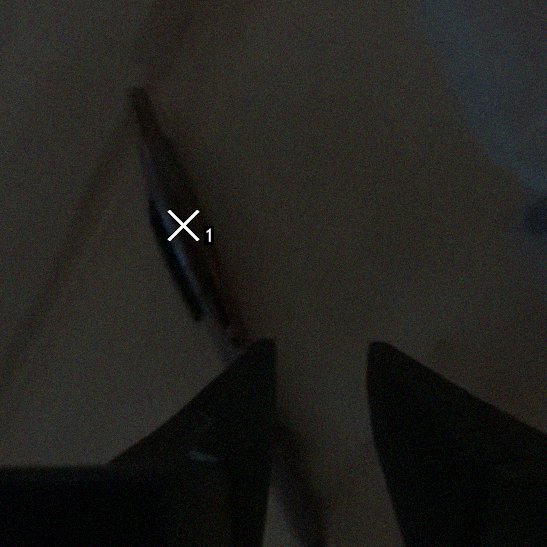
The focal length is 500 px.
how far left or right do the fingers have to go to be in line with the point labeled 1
left 1.4 inches
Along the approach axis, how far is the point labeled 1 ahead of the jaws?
1.3 inches
